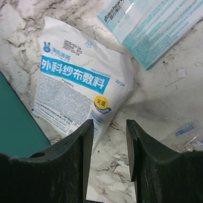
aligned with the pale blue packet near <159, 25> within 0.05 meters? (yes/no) No.
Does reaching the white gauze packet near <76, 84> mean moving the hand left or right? Left.
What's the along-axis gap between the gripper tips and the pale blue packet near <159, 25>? Approx. 3.6 centimeters.
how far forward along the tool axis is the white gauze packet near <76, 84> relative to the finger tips Approx. 3.0 centimeters.
